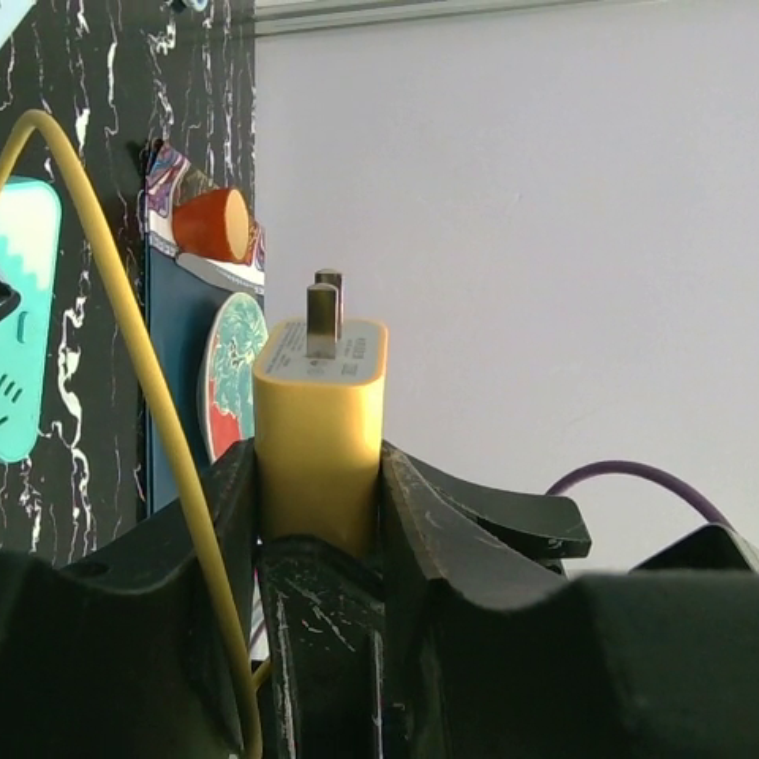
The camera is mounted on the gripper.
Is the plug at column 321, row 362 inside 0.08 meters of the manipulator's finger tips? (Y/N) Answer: Y
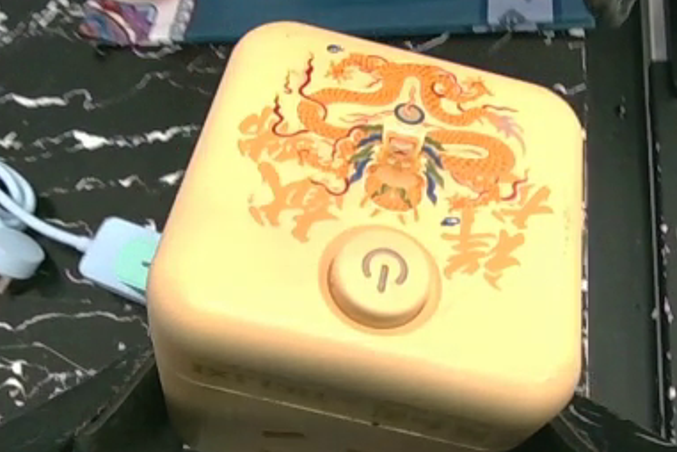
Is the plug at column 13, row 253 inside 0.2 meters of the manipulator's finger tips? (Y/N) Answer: N
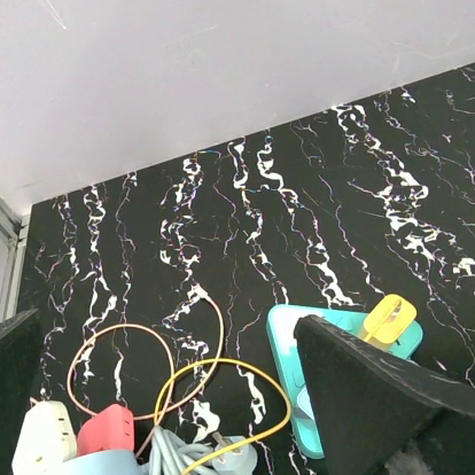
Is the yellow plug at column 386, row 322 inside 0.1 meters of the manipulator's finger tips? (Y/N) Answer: N
